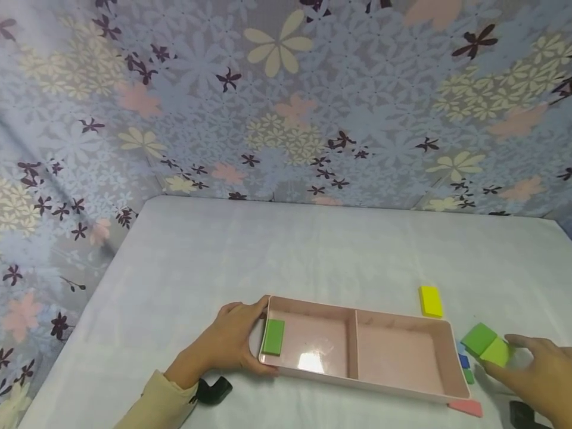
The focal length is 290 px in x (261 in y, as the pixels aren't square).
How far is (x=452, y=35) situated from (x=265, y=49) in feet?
0.745

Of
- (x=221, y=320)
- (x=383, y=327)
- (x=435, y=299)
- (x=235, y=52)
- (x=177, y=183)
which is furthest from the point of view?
(x=177, y=183)

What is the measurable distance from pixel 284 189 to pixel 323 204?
0.115m

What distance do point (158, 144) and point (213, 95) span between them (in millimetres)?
205

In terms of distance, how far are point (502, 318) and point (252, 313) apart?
45.2 centimetres

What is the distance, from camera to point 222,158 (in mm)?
599

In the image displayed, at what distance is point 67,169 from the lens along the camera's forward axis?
514mm

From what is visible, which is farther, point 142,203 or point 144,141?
point 142,203

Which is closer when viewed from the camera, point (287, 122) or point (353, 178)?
point (287, 122)

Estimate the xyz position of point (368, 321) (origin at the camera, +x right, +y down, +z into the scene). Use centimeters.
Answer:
(14.2, 20.6, 51.9)

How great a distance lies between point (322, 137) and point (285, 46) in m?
0.181

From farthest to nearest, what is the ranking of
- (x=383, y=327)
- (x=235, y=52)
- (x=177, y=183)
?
(x=177, y=183)
(x=383, y=327)
(x=235, y=52)

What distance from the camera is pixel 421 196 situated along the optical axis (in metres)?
0.703

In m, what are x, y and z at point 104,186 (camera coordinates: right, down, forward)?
(-0.412, -0.071, 0.615)

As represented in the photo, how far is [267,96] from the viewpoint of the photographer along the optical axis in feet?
1.502

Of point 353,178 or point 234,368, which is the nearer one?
point 234,368

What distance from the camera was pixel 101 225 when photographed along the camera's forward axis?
63.5 centimetres

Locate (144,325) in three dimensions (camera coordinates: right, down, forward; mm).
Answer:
(-256, 223, 498)

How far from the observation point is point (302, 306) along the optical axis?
20.93 inches

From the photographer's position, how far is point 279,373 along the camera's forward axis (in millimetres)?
437

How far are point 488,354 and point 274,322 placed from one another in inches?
13.82

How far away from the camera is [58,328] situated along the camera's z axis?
50.7cm

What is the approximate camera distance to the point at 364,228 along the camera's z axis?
0.705 metres
